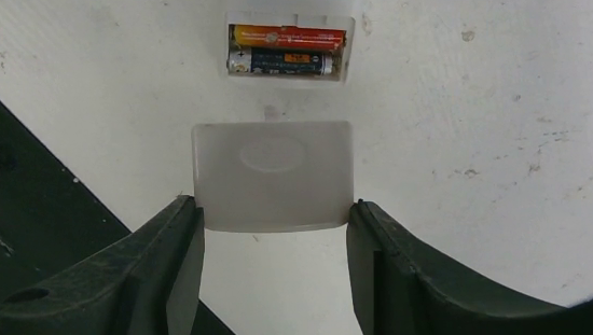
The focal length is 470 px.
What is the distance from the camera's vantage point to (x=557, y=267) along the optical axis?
0.989 ft

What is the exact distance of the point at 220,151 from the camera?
137 mm

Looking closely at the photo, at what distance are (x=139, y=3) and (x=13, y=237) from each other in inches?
6.03

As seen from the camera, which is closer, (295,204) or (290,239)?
(295,204)

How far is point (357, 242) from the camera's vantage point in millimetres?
126

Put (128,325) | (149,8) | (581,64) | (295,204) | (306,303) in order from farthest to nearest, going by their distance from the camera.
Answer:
(306,303) → (581,64) → (149,8) → (295,204) → (128,325)

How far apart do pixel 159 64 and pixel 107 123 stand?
40mm

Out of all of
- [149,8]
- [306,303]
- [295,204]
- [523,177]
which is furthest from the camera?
[306,303]

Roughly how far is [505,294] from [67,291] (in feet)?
0.224

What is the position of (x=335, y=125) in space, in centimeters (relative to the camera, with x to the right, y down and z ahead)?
(1.1, -1.2, 13.7)

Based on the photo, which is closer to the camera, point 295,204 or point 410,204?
point 295,204

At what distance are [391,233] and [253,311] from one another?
0.716 feet

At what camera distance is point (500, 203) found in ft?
0.858

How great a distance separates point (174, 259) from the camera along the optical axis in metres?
0.101

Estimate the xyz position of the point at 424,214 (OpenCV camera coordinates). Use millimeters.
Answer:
(71, 26, 263)

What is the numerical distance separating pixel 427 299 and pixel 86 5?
0.169 meters

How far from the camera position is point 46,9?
17.8 cm

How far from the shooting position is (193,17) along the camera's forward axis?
18.5 cm

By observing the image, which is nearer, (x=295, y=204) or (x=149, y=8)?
(x=295, y=204)

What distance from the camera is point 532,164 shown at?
0.246 metres

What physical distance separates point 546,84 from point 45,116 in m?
0.229

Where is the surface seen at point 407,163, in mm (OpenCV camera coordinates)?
(56, -2, 239)

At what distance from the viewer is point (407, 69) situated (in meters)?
0.206
